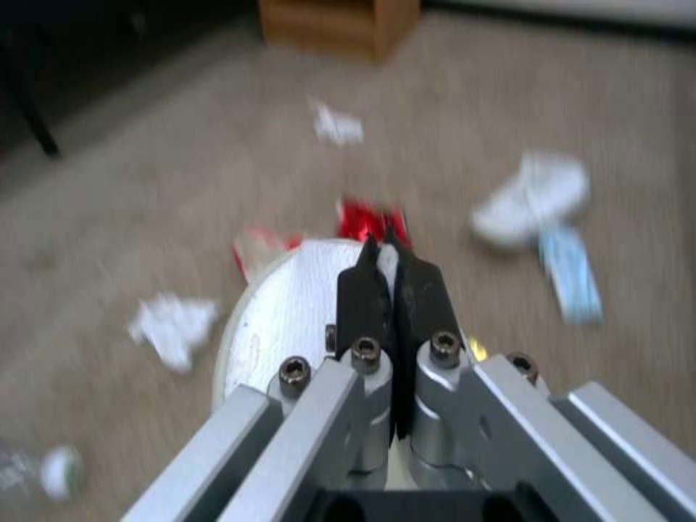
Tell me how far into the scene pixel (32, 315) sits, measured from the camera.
55.0 centimetres.
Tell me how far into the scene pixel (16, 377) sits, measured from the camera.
48.2 centimetres.
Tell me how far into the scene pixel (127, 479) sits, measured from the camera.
39.3 centimetres.
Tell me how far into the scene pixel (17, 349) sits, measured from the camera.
51.1 centimetres.
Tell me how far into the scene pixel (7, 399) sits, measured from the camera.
46.2 centimetres.
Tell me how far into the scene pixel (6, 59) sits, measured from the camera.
64.1 centimetres.
